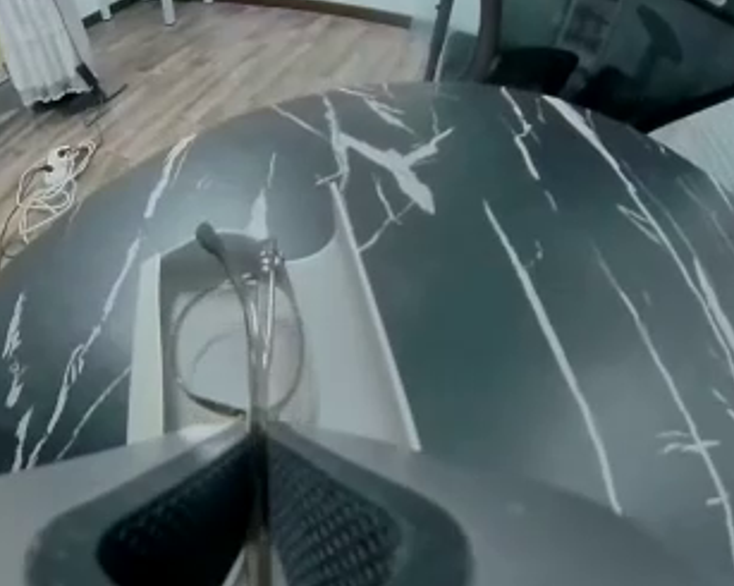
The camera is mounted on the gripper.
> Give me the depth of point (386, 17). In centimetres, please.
About 210.0cm.
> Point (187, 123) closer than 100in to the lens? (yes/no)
Yes.
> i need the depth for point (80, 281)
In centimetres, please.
About 14.9cm.
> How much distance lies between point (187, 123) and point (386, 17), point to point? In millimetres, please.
About 1685mm.
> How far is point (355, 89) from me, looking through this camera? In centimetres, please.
About 27.9cm.
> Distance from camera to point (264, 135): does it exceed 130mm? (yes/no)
Yes.
